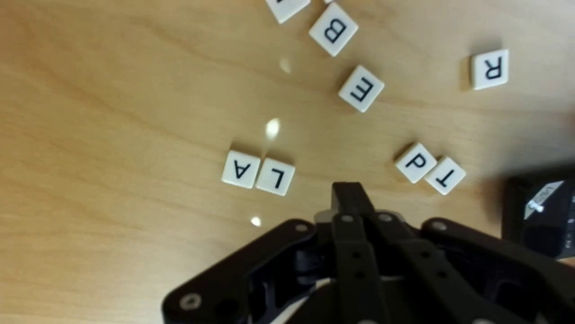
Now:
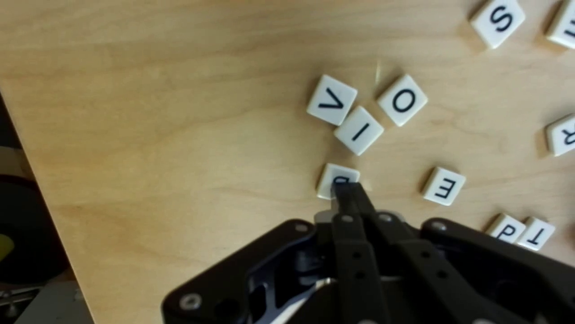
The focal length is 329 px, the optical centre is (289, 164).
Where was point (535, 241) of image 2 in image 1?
[444, 182]
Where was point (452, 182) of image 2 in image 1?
[369, 85]
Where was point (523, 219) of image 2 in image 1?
[436, 156]
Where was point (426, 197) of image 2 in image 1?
[341, 94]
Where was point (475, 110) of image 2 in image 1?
[404, 14]
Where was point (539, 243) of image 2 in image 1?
[447, 186]
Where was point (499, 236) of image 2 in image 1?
[409, 165]
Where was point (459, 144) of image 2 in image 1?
[384, 47]
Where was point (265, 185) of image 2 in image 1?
[182, 28]
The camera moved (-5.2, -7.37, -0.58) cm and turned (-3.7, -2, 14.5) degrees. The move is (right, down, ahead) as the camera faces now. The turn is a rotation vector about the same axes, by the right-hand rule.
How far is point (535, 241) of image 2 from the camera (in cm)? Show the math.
Match in image 1: (444, 182)
Lens distortion: small
Corrected for the turn = (444, 182) rotated by (3.7, 2, -14.5) degrees = (455, 119)
Parallax in y = 119 - 241 = -122 px
Pixels from centre = 119 - 164 = -45 px
Depth = (focal length · move down - pixels from centre · move ahead) / parallax = (329 · (-7.37) - (-45) · (-0.58)) / (-122) = (-2424.73 - 26.1) / (-122) = -2450.83 / (-122) = 20.1 cm
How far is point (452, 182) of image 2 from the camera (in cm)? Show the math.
Match in image 1: (369, 85)
Lens distortion: small
Corrected for the turn = (369, 85) rotated by (3.7, 2, -14.5) degrees = (357, 42)
Parallax in y = 42 - 182 = -140 px
Pixels from centre = 42 - 164 = -122 px
Depth = (focal length · move down - pixels from centre · move ahead) / parallax = (329 · (-7.37) - (-122) · (-0.58)) / (-140) = (-2424.73 - 70.76) / (-140) = -2495.49 / (-140) = 17.8 cm
